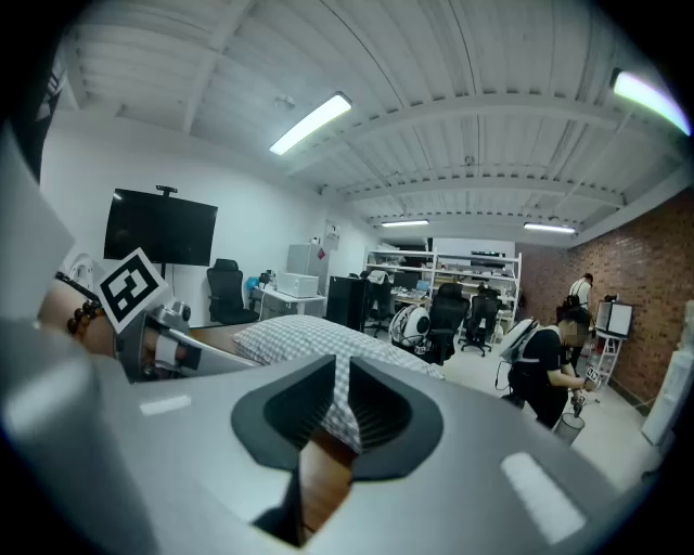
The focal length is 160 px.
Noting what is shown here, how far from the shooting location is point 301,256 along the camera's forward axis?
8.143ft

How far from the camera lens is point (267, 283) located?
2.183m

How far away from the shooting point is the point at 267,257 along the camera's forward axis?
2418mm

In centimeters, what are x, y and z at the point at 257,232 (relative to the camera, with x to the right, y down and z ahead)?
(-137.2, -59.4, 228.0)

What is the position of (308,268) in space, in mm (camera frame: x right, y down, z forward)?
(-606, -57, 2449)

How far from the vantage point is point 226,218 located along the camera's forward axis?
1915 mm

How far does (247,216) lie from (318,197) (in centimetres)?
155.1

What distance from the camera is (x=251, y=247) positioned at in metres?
2.212

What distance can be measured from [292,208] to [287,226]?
344 mm

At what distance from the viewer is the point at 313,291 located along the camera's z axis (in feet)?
6.370

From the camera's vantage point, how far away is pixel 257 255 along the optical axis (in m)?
2.293

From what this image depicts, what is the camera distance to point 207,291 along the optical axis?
1774mm

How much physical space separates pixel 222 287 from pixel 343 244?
2.568 m

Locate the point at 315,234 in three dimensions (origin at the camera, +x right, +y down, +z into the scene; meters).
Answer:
(-0.656, -0.724, 3.137)

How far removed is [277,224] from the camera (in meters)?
2.533
